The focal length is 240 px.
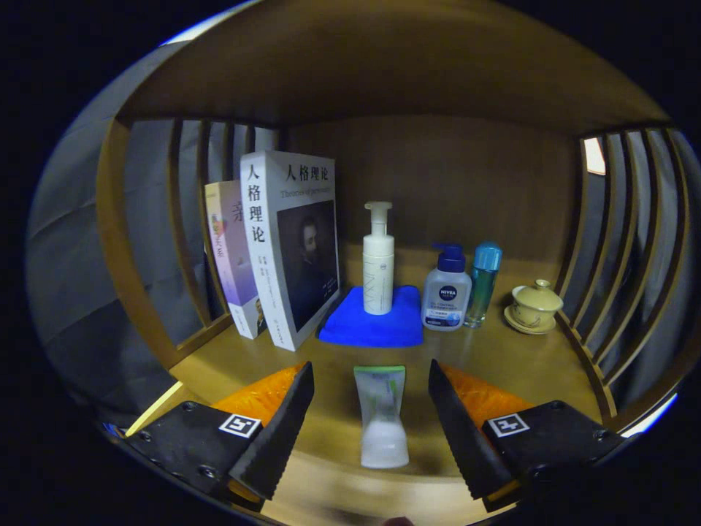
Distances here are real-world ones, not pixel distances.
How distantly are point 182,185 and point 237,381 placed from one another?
745mm

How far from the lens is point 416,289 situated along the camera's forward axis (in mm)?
400

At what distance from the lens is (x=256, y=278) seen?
25.9 centimetres

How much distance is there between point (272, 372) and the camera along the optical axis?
24.6 cm

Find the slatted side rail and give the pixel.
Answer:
[604, 241]

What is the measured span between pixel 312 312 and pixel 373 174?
0.263 meters

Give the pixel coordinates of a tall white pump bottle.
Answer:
(378, 259)

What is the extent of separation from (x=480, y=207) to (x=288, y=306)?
32.0cm

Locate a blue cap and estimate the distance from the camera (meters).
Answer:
(487, 257), 0.259 meters

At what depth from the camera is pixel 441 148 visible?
314 millimetres

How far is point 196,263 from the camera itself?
2.262ft

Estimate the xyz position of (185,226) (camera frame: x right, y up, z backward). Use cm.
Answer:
(-55.6, 14.2, -65.2)

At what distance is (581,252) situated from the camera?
0.238 meters

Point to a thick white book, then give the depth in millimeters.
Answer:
(294, 248), 275 millimeters

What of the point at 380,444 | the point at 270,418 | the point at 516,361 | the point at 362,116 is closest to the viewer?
the point at 270,418

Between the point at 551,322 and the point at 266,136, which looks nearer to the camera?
the point at 551,322

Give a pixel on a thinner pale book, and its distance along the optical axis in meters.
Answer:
(231, 256), 0.265 meters

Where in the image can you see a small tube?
(381, 416)

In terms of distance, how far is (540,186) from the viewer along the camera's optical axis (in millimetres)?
269

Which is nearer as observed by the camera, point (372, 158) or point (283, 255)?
point (283, 255)

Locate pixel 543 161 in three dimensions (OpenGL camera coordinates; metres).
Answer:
(0.295, 0.193, -0.251)

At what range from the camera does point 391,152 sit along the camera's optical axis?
0.344 meters

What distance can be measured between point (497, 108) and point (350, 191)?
286 mm
